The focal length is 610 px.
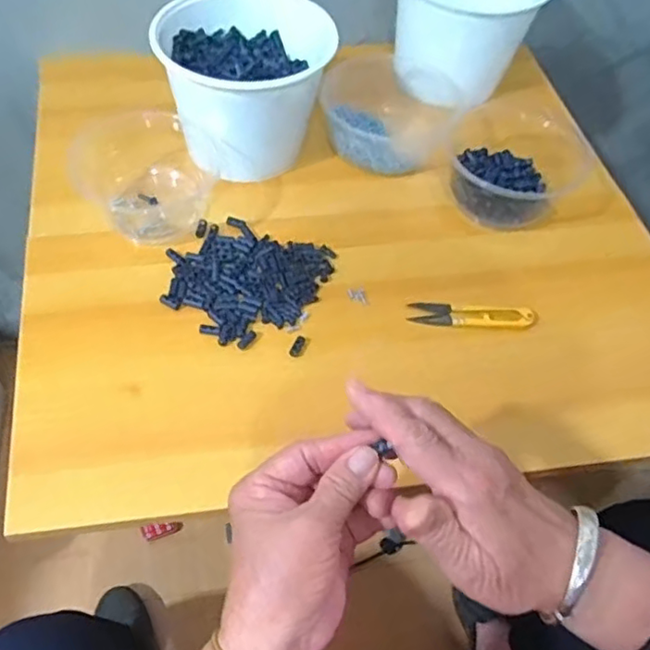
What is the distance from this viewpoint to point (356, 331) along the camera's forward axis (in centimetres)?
51.3

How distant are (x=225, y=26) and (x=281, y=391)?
378 mm

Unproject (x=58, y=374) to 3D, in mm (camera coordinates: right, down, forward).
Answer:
(-211, 41, 461)

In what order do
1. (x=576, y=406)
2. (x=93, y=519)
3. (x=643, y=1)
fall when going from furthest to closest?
1. (x=643, y=1)
2. (x=576, y=406)
3. (x=93, y=519)

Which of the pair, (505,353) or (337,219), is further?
(337,219)

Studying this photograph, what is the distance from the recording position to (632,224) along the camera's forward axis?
23.74 inches

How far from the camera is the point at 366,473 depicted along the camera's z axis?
0.29m

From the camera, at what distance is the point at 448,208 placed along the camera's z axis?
613mm

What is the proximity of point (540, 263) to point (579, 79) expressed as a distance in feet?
1.27

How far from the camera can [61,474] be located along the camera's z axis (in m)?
0.41

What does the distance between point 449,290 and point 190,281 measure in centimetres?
22.7

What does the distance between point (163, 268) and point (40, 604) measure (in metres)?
0.55

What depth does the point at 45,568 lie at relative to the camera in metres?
0.80

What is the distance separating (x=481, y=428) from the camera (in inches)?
18.83

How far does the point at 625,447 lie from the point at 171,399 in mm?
352

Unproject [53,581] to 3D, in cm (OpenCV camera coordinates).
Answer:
(-38.5, 36.4, 78.1)

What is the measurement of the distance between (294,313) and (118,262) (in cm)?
16.4

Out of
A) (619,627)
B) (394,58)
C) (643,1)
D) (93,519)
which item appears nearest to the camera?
(619,627)

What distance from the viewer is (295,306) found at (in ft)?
1.73

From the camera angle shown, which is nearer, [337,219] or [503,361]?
[503,361]

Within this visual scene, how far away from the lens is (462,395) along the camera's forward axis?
1.604ft

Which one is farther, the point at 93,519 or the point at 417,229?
the point at 417,229

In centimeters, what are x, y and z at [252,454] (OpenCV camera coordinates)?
(-5.5, 9.8, 43.9)
